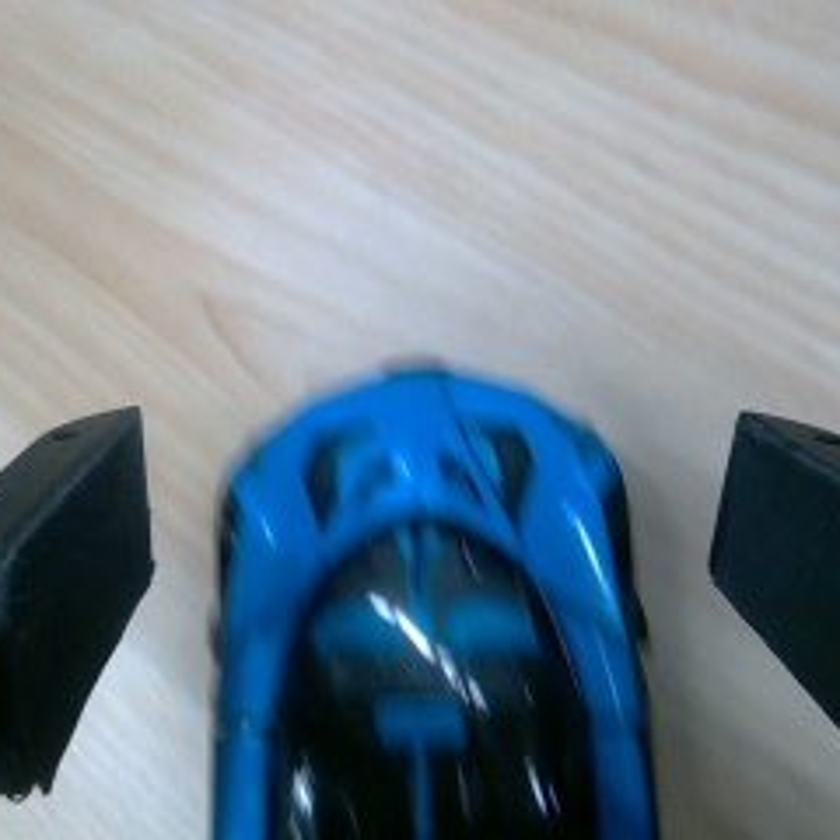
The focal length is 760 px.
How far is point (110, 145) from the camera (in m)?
0.194
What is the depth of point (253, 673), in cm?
11.6
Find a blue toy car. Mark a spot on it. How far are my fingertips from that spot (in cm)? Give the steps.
Where the fingertips would meet: at (416, 463), depth ≈ 11.2 cm
Blue toy car: at (432, 691), depth ≈ 10.7 cm
Ahead = object depth − fingertip depth = 10.7 − 11.2 = -0.5 cm
Right of the fingertips ≈ 0.2 cm
Down from the fingertips ≈ 3.2 cm
Straight-line distance = √(ahead² + right² + down²) = √((-0.5)² + 0.2² + 3.2²) = 3.2 cm
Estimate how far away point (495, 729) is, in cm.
10.4
